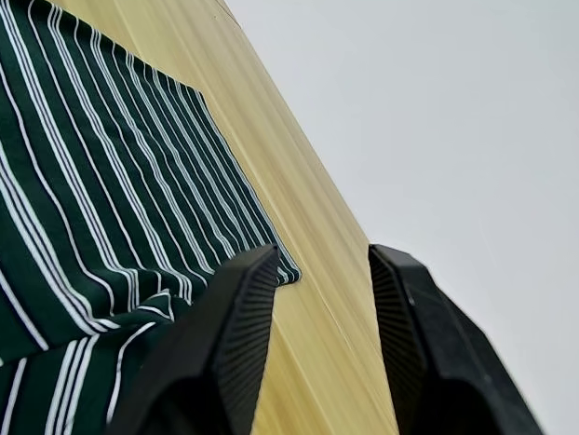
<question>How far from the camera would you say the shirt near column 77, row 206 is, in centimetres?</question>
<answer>16.4 centimetres</answer>
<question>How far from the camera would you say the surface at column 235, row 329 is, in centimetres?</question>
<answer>5.9 centimetres</answer>
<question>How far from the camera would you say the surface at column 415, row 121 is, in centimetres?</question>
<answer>60.1 centimetres</answer>
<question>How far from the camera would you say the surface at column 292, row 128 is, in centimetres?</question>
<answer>68.1 centimetres</answer>
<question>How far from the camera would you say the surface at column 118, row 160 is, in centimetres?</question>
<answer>21.7 centimetres</answer>
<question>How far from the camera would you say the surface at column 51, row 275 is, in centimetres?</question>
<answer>13.1 centimetres</answer>
